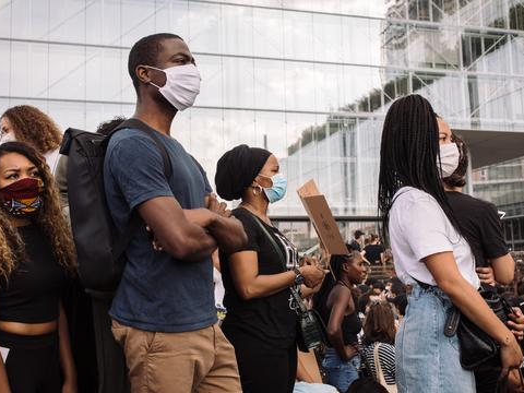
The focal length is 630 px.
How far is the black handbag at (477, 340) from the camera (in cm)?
250.2
